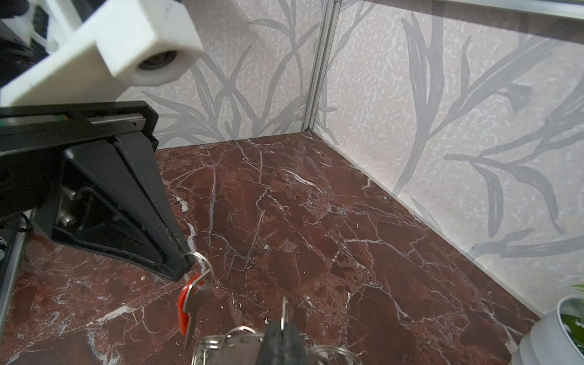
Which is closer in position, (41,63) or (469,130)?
(41,63)

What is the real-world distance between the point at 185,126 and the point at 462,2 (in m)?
0.67

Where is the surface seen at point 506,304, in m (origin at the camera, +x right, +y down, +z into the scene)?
(0.364, 0.195, 0.435)

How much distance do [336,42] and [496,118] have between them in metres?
0.47

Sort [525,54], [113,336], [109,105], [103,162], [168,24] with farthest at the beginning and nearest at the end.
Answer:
[525,54] > [113,336] > [109,105] > [103,162] > [168,24]

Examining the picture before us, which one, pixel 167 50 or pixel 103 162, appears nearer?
pixel 167 50

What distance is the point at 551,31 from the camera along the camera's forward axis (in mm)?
407

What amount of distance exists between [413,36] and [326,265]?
0.51 metres

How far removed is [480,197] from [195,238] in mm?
555

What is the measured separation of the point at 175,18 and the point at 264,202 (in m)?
0.44

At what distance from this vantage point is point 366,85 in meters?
0.70

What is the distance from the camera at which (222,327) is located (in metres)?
0.32

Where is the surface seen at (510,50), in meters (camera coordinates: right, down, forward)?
(0.368, -0.208, 0.449)

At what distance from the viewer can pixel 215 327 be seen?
31.6 centimetres

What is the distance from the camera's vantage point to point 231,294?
1.163 feet

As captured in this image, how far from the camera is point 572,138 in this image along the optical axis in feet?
1.33

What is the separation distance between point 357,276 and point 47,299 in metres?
0.45

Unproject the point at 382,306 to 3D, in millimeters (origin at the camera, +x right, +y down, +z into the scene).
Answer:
(139, 182, 386)

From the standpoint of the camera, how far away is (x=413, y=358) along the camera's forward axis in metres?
0.34

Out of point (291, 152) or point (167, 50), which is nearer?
point (167, 50)

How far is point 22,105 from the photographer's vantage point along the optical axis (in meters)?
0.11

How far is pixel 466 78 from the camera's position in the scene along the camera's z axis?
19.92 inches

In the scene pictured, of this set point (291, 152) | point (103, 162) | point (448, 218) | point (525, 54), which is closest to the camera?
point (103, 162)
